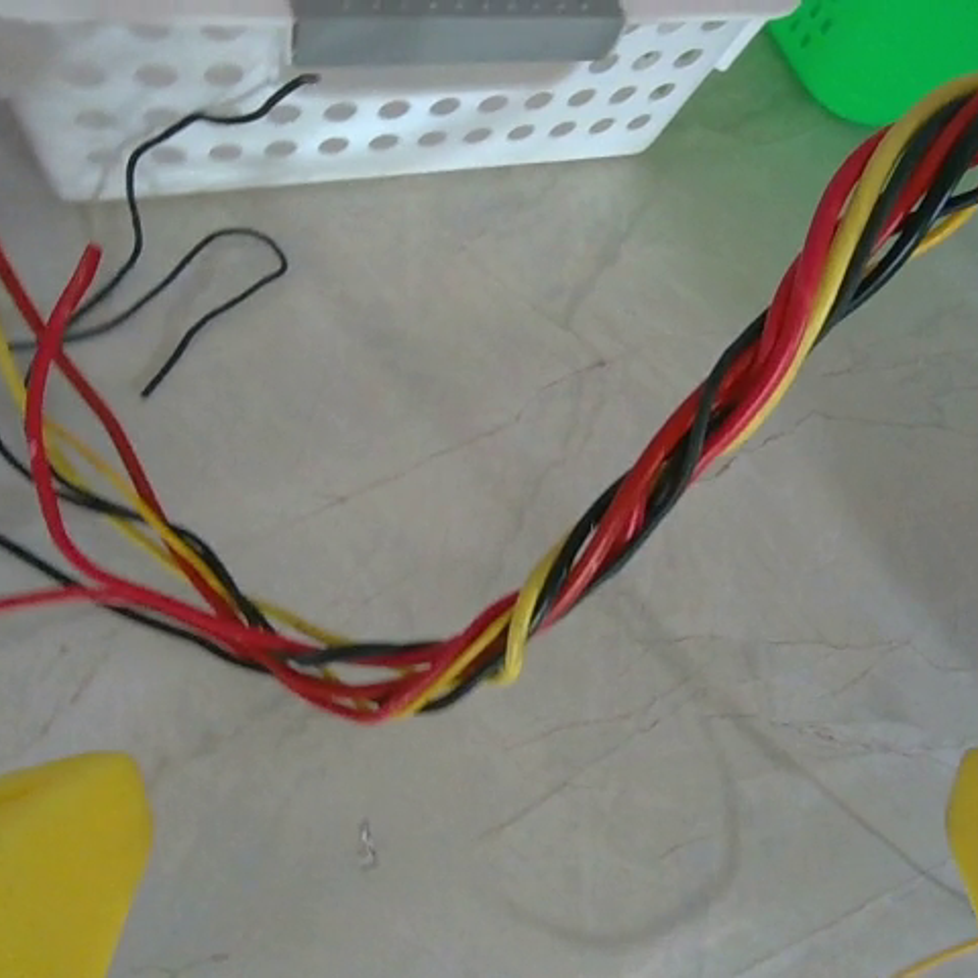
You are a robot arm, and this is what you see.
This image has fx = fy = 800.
Check the distance from my fingertips to the green basket at (866,56). I need it in centimeters.
Answer:
30
The white basket at (92,72) sideways from the fingers: how far? I need it in centimeters. Positive means left.
Answer:
9
Need depth of the white basket at (92,72) from the camera. I need it in centimeters.
Answer:
17
